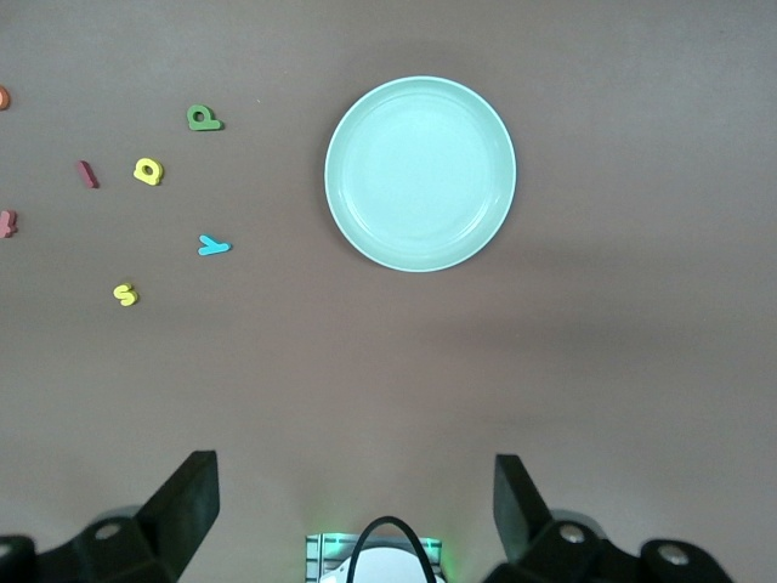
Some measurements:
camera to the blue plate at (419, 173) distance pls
505 millimetres
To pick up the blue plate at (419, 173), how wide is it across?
198 millimetres
